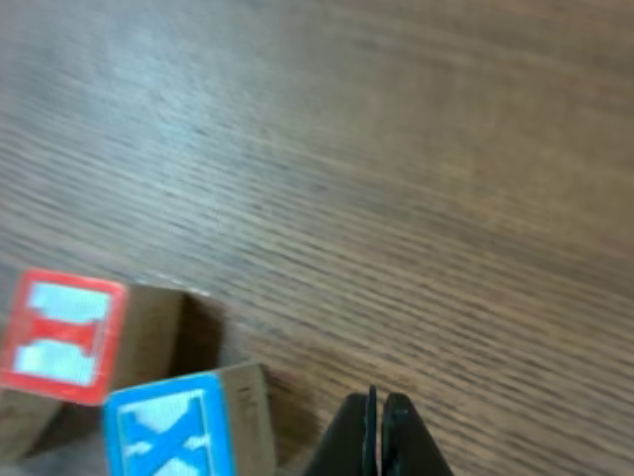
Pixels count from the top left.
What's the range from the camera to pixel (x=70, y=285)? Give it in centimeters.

About 15.0 cm

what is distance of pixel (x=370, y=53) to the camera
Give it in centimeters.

About 17.4 cm

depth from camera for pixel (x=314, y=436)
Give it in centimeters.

About 16.0 cm

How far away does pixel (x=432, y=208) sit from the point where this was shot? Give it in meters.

About 0.162 m

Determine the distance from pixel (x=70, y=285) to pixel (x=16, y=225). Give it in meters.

About 0.058 m

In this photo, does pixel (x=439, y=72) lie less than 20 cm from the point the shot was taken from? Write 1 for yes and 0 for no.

1

